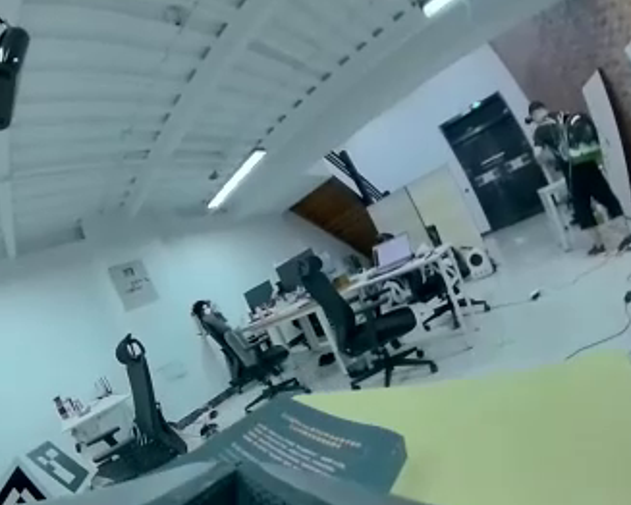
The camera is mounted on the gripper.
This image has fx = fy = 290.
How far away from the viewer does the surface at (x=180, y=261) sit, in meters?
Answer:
3.817
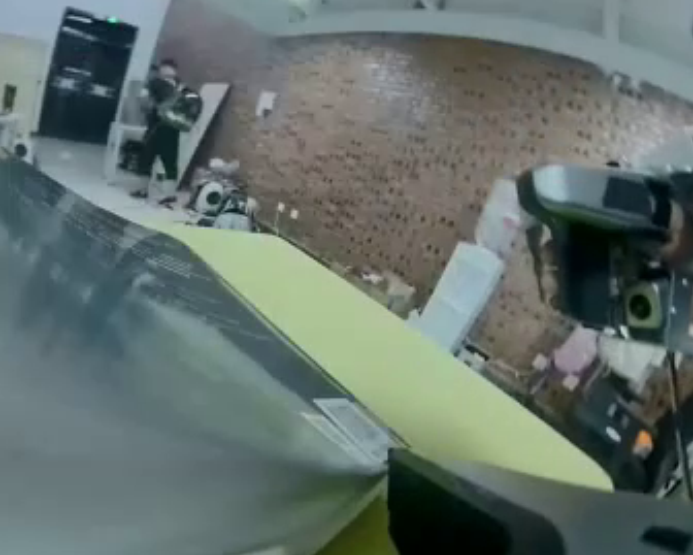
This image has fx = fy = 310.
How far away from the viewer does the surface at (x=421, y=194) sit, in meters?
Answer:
2.633
